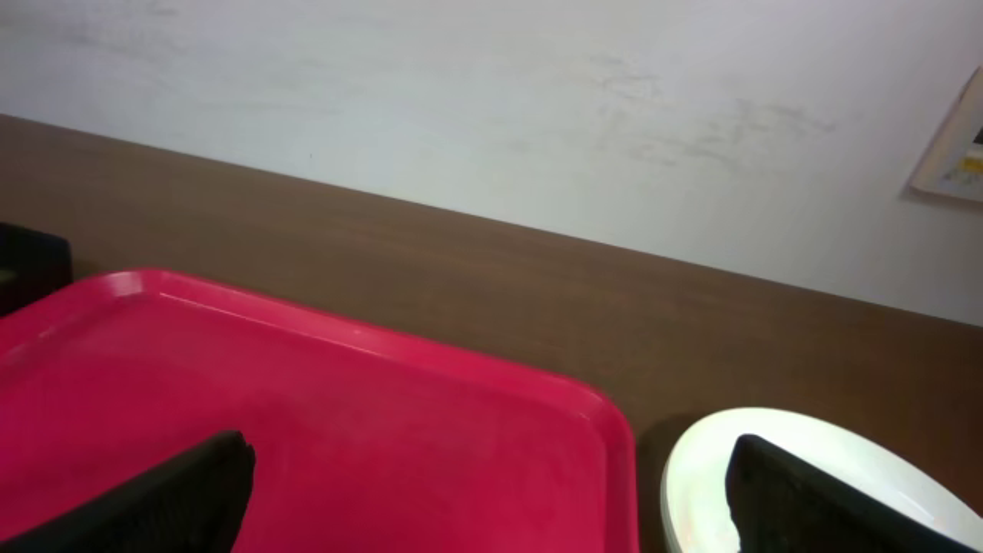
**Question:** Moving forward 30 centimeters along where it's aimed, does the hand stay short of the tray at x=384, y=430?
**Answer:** No.

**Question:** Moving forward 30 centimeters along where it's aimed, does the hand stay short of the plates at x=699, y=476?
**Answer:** No.

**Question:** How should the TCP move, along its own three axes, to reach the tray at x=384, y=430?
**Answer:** 6.5 centimeters to the left, then 14.5 centimeters down, then 16.8 centimeters forward.

